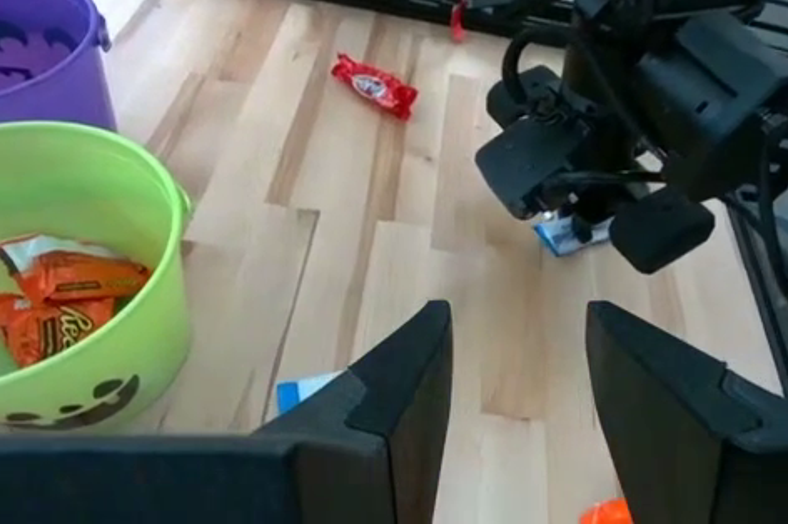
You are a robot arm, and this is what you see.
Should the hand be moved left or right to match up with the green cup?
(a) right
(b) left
(b)
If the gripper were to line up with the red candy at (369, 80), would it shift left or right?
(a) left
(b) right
(a)
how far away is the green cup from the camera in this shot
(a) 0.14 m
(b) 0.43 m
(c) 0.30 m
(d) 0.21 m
(c)
